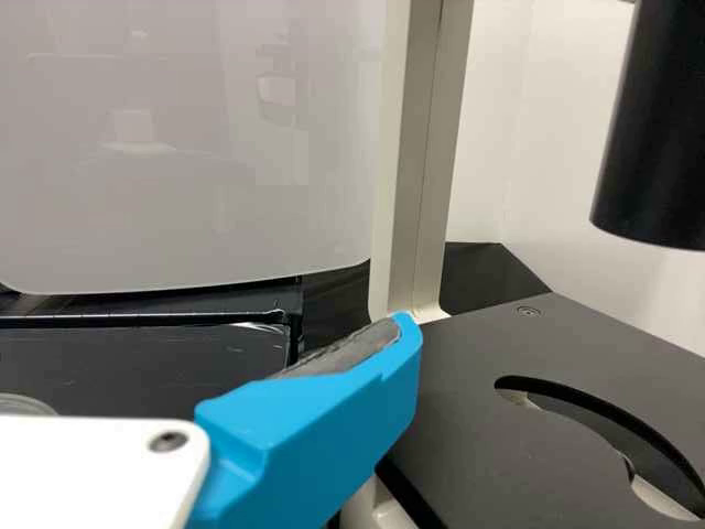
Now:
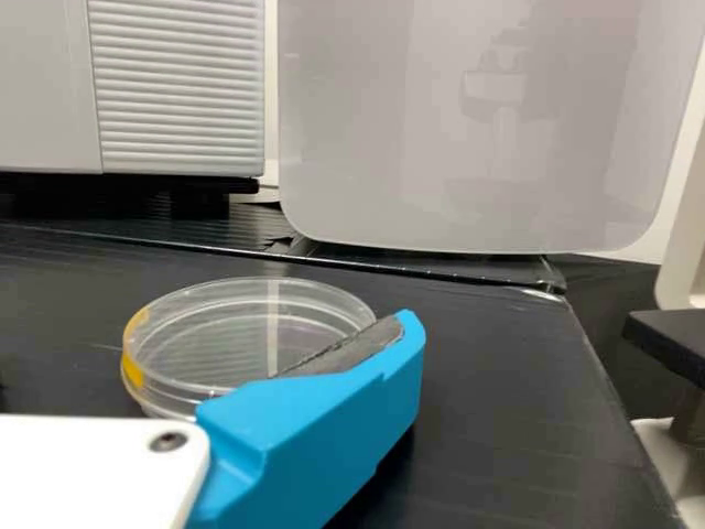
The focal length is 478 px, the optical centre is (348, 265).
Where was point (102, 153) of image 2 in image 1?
out of view
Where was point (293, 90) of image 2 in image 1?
out of view
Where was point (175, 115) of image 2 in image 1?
out of view
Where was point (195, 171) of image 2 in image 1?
out of view
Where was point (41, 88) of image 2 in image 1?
out of view
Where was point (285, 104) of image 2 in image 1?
out of view
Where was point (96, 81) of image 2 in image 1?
out of view
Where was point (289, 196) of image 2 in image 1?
out of view
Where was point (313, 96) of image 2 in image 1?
out of view
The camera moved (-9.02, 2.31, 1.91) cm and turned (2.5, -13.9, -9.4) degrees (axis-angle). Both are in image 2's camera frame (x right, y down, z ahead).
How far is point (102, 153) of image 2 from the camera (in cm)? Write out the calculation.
Same point in image 1: out of view, so can't triangulate
Estimated depth: about 31.9 cm
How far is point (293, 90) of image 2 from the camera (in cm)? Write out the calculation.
Same point in image 1: out of view, so can't triangulate
Estimated depth: about 27.0 cm
